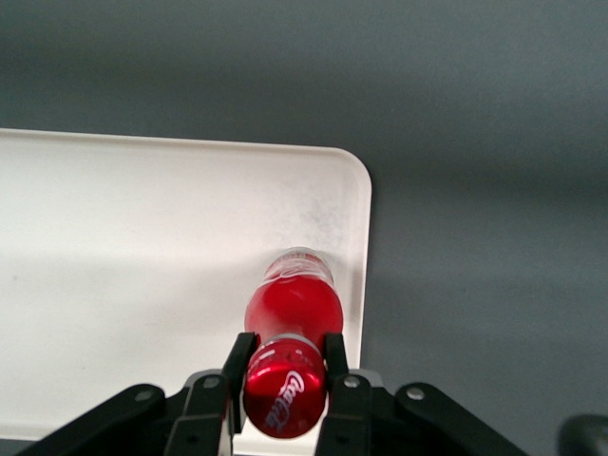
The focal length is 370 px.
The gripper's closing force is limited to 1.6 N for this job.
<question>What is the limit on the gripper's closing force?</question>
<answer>1.6 N</answer>
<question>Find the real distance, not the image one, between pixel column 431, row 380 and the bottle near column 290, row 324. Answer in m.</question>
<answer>About 0.229 meters, straight-line.</answer>
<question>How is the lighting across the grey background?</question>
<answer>Dim and uneven, with soft shadows</answer>
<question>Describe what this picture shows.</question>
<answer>A black two-fingered gripper is around a red Coca-Cola bottle near the bottom of the view. Behind it is a white tray with rounded corners and a raised rim, resting on a plain grey surface.</answer>
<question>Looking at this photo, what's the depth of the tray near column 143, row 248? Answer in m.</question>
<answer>The camera is 0.320 meters from the tray near column 143, row 248.</answer>
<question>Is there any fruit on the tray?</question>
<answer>No, none is visible.</answer>
